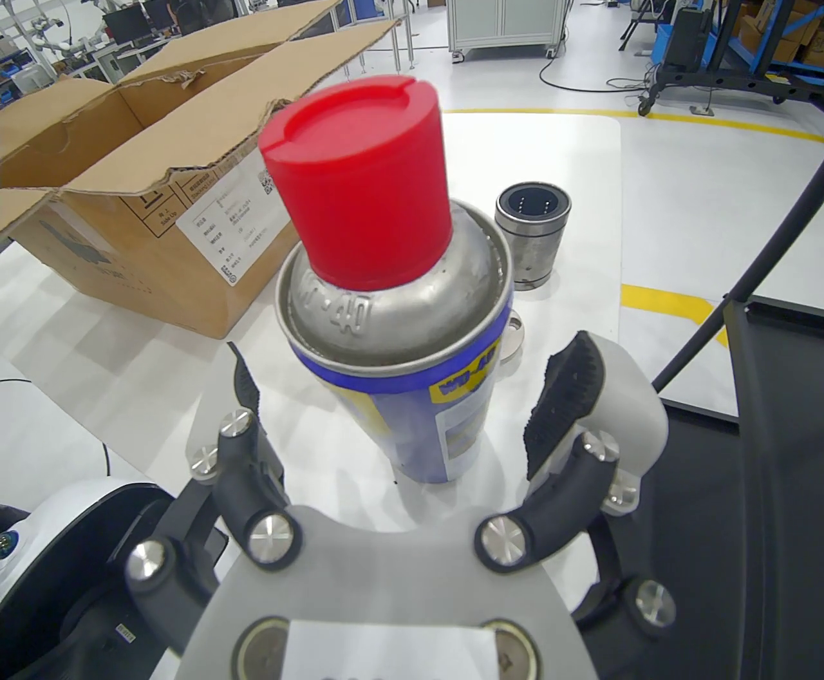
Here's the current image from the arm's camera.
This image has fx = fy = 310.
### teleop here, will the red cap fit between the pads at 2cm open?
no

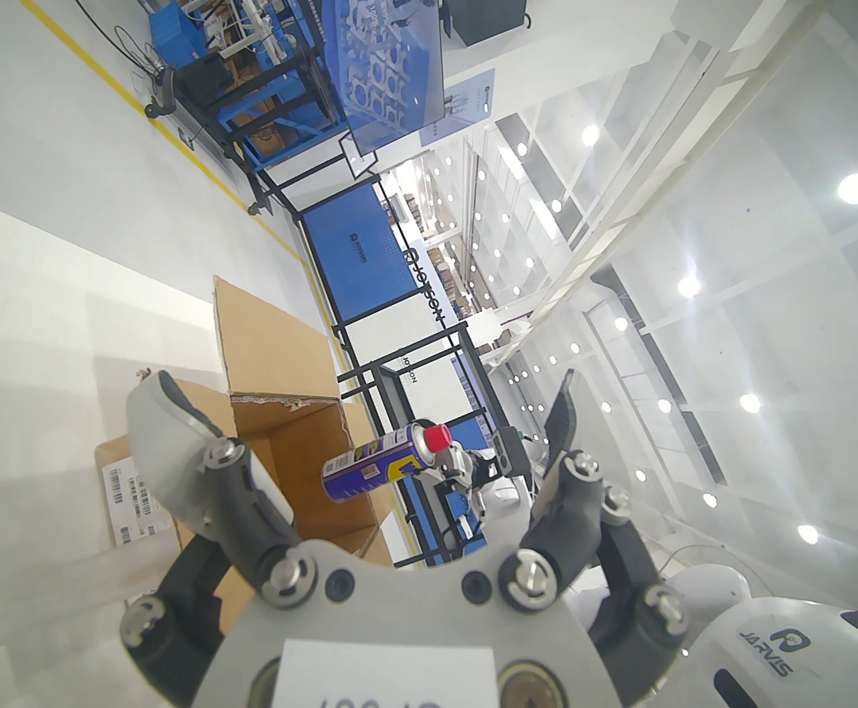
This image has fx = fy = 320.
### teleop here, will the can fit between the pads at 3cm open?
no

